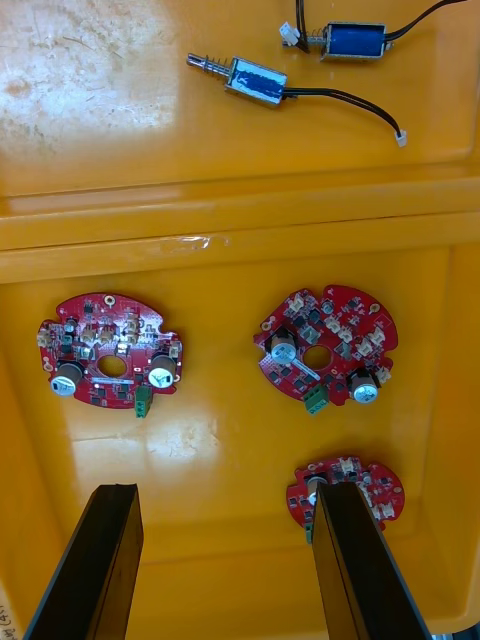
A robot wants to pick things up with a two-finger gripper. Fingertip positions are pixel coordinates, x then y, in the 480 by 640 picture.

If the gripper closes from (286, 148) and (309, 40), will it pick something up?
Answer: No

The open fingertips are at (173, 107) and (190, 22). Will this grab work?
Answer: No

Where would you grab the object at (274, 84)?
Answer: [[272, 125], [287, 58]]

